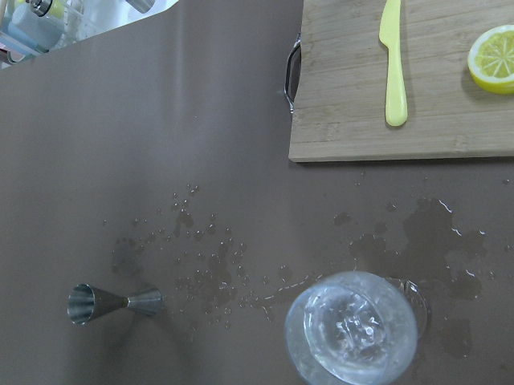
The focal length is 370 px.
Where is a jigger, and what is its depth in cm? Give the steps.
Location: (90, 302)
Endpoints: (68, 304), (162, 304)
Apparent size = 162 - 68 = 94 px
Physical size ~ 12.4 cm
Distance from the camera = focal length * physical size / apparent size = 370 * 12.4 / 94 = 48.8 cm
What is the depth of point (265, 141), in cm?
49.7
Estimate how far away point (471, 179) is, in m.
0.370
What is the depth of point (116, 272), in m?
0.583
